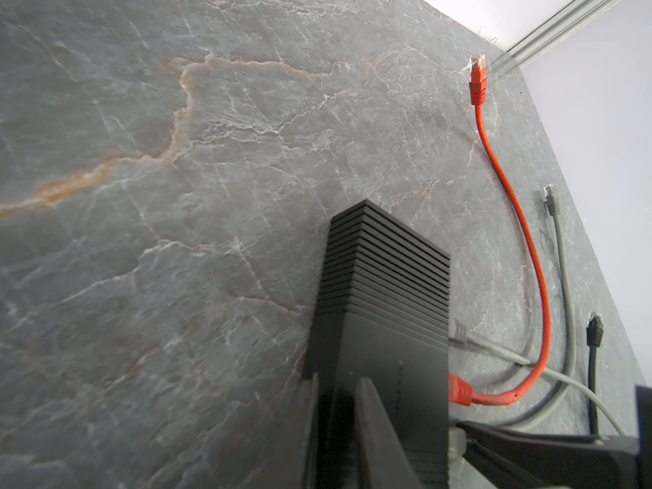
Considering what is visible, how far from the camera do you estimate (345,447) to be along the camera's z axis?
88 millimetres

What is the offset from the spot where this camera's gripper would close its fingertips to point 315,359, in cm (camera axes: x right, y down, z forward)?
(-0.5, -0.8, 1.2)

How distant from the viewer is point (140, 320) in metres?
0.091

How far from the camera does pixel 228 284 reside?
4.30 inches

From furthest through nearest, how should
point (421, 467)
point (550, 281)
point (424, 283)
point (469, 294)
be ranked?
point (550, 281) > point (469, 294) > point (424, 283) > point (421, 467)

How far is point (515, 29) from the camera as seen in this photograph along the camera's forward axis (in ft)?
1.609

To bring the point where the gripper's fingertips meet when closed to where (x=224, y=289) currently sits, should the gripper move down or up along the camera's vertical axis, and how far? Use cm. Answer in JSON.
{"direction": "up", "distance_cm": 3.4}

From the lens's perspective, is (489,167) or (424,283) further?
(489,167)

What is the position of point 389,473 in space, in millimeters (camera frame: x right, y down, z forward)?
(14, 48, 62)

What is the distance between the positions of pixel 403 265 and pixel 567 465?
98mm

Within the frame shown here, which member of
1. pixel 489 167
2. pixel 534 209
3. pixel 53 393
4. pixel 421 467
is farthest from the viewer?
pixel 534 209

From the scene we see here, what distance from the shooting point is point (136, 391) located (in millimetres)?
86

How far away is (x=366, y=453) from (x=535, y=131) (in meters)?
0.560

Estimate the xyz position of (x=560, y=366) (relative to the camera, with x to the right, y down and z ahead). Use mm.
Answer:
(232, 114, 268)

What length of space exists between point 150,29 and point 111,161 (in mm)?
61

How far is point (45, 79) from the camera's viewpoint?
0.304 ft

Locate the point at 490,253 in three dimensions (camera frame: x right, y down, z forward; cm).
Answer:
(14.8, 0.8, 24.4)

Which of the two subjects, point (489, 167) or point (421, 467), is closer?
point (421, 467)

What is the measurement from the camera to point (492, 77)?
38.7 centimetres

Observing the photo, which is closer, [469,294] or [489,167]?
[469,294]

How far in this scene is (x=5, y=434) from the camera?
71mm

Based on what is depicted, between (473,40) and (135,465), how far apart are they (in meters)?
0.511

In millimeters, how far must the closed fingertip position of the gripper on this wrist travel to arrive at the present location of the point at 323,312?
30

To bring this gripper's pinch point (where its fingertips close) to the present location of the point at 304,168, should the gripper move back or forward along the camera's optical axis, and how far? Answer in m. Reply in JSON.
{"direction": "forward", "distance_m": 0.051}

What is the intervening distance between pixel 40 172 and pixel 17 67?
0.034 m

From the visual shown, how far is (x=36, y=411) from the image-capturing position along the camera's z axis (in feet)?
0.245

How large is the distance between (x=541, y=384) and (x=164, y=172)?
12.38 inches
